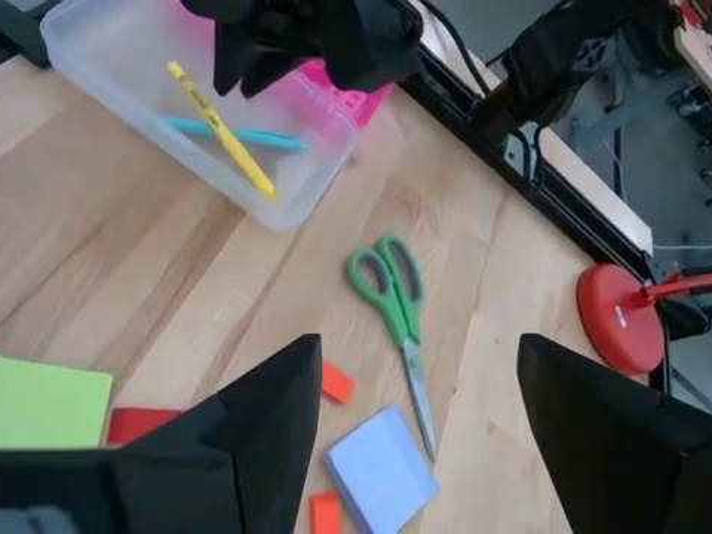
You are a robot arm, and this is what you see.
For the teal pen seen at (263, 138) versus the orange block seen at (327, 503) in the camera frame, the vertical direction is up.
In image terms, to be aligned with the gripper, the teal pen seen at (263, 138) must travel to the right.
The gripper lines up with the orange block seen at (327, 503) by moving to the left.
